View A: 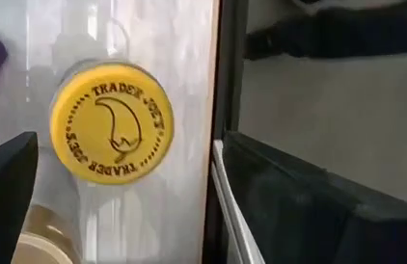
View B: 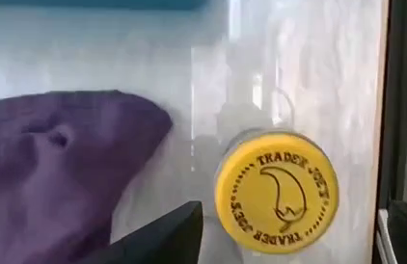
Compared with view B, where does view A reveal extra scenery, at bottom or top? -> Bottom
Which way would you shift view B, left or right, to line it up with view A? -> Left
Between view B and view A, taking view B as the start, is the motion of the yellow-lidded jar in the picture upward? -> Yes
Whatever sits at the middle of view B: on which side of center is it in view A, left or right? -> Left
